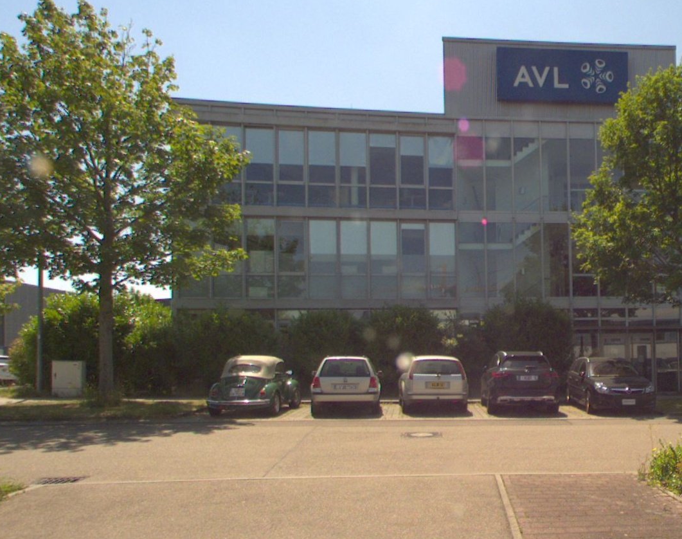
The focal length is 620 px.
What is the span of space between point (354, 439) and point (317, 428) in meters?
1.82

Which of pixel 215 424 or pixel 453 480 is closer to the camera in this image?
pixel 453 480

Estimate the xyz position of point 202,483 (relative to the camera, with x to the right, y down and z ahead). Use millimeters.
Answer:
(-1599, 2558, 7964)

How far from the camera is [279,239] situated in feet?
87.8

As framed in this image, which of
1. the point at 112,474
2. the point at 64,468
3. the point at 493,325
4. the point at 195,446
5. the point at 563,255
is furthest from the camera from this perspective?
the point at 563,255

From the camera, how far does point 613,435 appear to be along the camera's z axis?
36.6ft

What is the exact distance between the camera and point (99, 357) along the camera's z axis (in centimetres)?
2218

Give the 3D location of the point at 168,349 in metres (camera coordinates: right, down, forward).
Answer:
(-5.27, 2.67, 22.24)

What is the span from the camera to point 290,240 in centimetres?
2879

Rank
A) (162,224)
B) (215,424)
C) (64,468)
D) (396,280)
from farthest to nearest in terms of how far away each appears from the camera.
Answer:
1. (396,280)
2. (162,224)
3. (215,424)
4. (64,468)

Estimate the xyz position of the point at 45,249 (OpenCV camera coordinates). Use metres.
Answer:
(-6.93, -0.33, 18.13)

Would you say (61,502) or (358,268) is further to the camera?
(358,268)

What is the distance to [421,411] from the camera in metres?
16.3

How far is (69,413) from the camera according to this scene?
15.9m

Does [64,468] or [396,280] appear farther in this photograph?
[396,280]

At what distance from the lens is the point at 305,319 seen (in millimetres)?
22918

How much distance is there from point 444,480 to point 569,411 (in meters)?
9.80

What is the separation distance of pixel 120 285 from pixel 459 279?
12.8 m

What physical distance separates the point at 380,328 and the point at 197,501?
15049 millimetres

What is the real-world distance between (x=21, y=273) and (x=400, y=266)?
42.2 feet

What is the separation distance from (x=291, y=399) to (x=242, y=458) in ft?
27.1

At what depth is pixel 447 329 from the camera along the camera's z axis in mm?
21710

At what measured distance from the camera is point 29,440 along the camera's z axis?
12580 millimetres
